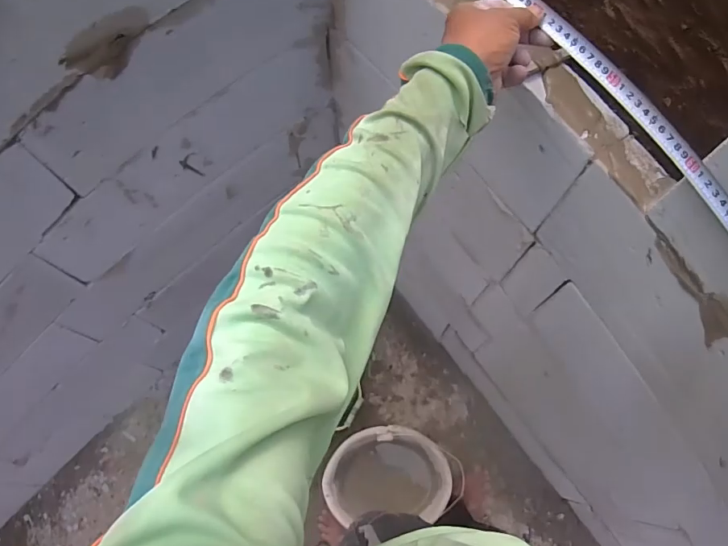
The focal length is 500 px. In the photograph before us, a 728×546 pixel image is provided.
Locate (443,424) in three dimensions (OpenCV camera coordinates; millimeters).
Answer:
(218, 419, 1323)

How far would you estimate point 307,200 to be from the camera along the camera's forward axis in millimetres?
317

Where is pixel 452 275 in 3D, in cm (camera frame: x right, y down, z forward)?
(18.1, 0.3, 100.4)

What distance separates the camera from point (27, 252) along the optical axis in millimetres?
667

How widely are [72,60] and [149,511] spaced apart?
21.40 inches

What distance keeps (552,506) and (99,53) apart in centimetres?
145.7

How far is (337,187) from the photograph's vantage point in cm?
31.9

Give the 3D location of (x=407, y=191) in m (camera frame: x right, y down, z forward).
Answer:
(0.030, -0.056, 0.339)

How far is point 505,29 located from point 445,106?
96 mm

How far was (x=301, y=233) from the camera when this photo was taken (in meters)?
0.303

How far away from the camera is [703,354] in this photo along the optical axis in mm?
446

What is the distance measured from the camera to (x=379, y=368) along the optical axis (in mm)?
1405

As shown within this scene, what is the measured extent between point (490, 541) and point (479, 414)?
2.972ft

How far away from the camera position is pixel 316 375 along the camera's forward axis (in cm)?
28.2

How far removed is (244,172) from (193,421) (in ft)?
2.556

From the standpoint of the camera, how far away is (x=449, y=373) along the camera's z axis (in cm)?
136.5

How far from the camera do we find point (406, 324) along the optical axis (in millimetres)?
1409
